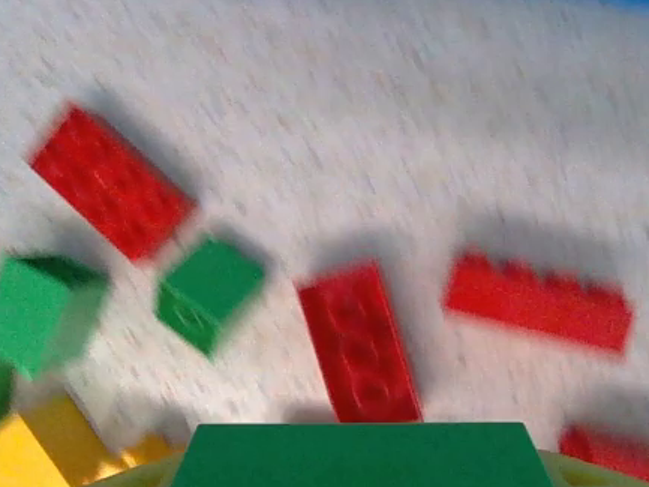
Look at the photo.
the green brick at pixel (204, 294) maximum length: 4 centimetres.
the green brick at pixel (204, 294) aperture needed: 3 centimetres.
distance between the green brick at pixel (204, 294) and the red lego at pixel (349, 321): 6 centimetres.
